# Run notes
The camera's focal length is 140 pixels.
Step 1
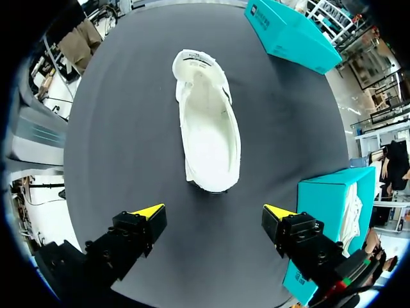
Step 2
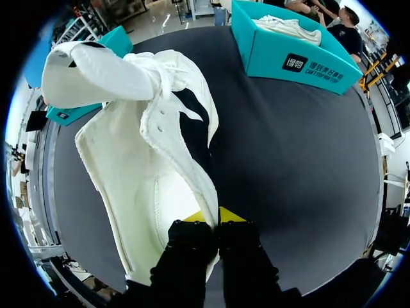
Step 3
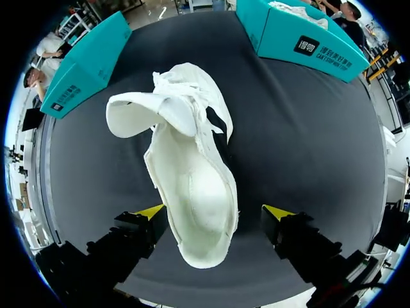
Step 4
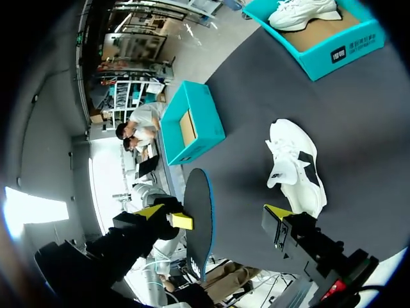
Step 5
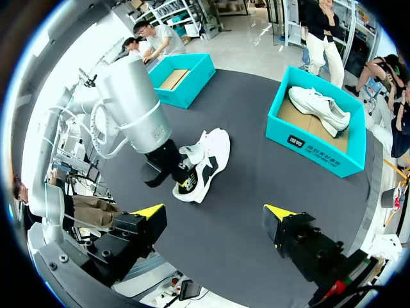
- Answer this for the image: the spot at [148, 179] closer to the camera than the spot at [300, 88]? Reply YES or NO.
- YES.
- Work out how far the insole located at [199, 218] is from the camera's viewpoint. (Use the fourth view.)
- 7.5 inches.
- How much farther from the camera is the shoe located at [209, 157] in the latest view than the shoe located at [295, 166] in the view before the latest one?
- 7.7 inches.
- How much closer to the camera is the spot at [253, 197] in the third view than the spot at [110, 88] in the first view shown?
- 1.3 inches.
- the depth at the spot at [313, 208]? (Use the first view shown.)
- 8.6 inches.
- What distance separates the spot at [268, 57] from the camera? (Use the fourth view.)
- 13.5 inches.
